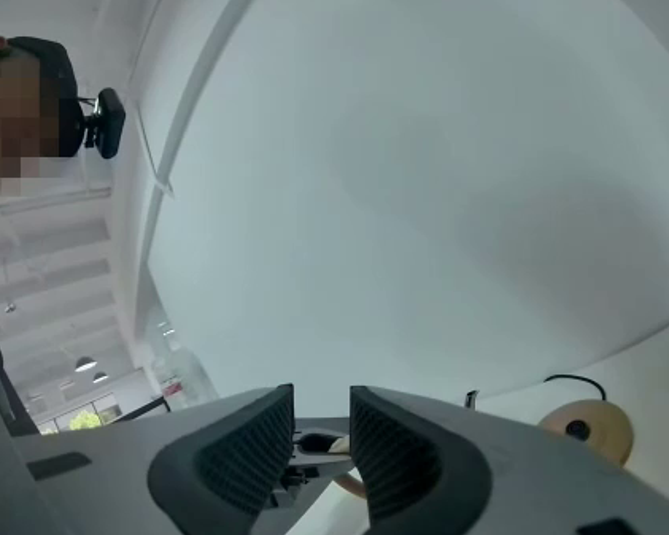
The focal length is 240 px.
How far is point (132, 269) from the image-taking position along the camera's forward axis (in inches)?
71.88

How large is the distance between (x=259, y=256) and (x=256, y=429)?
72.0cm

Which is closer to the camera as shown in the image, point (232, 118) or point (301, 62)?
point (301, 62)

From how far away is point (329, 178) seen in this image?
21.51 inches

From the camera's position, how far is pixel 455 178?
39.8cm

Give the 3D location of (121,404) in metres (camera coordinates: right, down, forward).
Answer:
(-4.040, 2.651, 3.288)

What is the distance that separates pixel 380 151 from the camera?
0.463 meters

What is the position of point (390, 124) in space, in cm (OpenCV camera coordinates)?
(11.4, -28.6, 43.8)

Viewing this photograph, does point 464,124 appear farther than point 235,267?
No

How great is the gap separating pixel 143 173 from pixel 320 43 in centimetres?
134.7

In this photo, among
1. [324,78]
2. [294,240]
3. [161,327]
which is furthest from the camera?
[161,327]

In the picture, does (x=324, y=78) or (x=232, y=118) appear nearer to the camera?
(x=324, y=78)

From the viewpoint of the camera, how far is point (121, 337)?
3.480 meters

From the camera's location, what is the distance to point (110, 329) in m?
3.271

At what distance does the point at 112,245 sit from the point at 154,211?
85.70 inches

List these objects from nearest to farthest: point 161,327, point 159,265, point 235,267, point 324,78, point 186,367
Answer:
point 324,78
point 235,267
point 186,367
point 159,265
point 161,327

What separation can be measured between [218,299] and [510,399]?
3.507ft

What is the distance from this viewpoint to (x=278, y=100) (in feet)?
1.881

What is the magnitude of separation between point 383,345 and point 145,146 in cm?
157.0

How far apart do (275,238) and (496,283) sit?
1.859ft

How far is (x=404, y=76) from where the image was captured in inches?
15.51

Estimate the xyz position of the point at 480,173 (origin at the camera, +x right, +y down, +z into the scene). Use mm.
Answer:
(255, -162, 372)

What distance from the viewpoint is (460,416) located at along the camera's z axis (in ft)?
0.235
